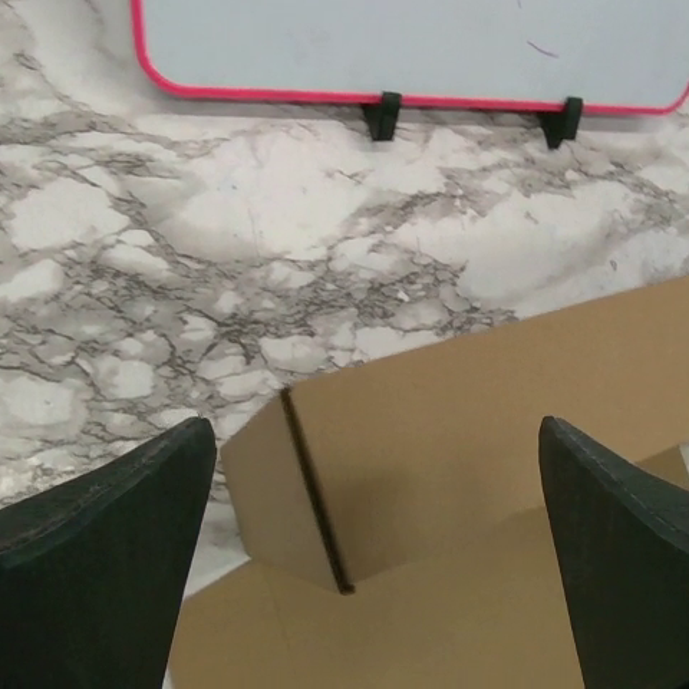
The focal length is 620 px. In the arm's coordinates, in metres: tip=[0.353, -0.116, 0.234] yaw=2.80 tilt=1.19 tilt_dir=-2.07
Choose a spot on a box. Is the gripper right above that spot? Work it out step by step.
Box: pixel (379, 465)
Spot straight below the gripper: (334, 448)
Gap right in the image: about 0.013 m
Gap up in the image: about -0.004 m
Image right, in the arm's axes = (cos(yaw), sin(yaw)) = (cos(2.80), sin(2.80)) = (-0.942, 0.335)
Image up, in the arm's axes = (-sin(yaw), cos(yaw)) = (-0.335, -0.942)
Move = gap right * image right + gap up * image up = 0.013 * (-0.942, 0.335) + (-0.004) * (-0.335, -0.942) = (-0.011, 0.008) m
New position = tip + move = (0.353, -0.116) + (-0.011, 0.008) = (0.342, -0.108) m
Length of the move = sqrt((-0.011)^2 + 0.008^2) = 0.014 m
Lined up (within 0.02 m)? 0.014 < 0.02, so yes
